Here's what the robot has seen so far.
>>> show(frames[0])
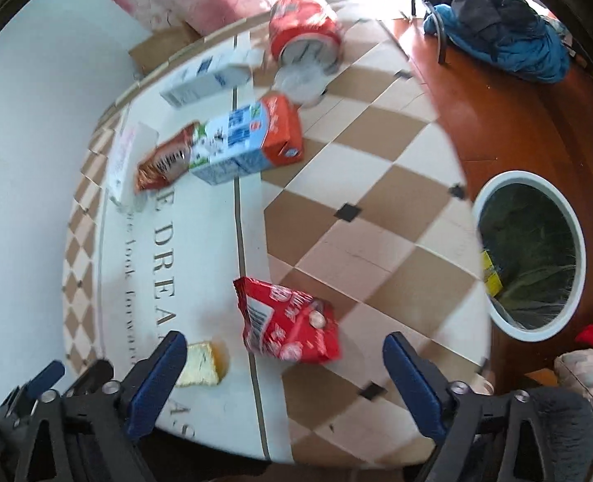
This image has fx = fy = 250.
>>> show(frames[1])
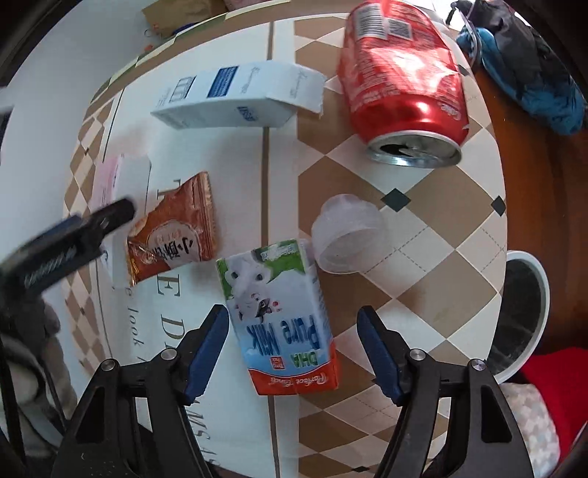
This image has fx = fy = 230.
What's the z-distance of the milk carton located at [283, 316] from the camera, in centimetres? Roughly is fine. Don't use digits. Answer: eleven centimetres
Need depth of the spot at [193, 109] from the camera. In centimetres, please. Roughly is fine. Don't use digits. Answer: thirteen centimetres
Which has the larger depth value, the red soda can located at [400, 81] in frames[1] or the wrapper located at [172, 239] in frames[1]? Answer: the wrapper
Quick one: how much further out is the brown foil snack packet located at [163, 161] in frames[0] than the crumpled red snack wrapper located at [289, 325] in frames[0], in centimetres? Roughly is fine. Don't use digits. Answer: nine centimetres
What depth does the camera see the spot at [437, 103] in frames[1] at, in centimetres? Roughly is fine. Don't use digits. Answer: seven centimetres
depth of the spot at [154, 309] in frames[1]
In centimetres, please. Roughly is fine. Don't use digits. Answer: seventeen centimetres
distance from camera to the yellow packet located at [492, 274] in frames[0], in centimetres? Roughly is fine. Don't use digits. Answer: forty-six centimetres
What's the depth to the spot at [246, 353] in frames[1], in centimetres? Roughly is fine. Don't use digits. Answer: eleven centimetres
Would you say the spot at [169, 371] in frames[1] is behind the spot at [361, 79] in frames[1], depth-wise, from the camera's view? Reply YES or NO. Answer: NO
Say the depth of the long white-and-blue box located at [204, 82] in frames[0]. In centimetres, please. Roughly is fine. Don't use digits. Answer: twenty-three centimetres
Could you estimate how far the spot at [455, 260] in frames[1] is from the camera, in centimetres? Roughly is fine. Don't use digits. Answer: twelve centimetres
